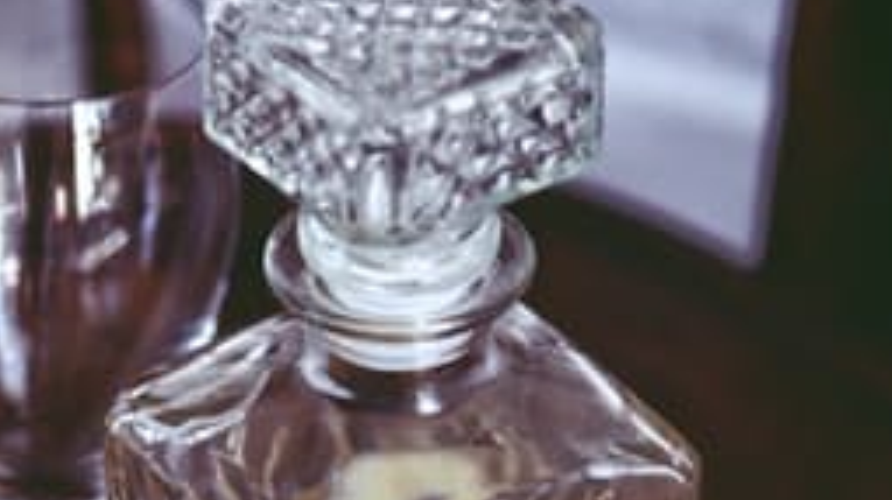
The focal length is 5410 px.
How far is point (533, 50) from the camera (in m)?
0.925
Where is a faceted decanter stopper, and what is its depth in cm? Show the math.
Location: (404, 82)
Endpoints: (211, 71), (599, 89)
Span in the image = sqrt((599 - 211)**2 + (89 - 71)**2) = 388 px
True span ~ 6.6 cm
Distance = focal length * true span / span in the image = 5410 * 6.6 / 388 = 92.0 cm
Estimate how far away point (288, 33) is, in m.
0.929
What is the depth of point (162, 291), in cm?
105.0
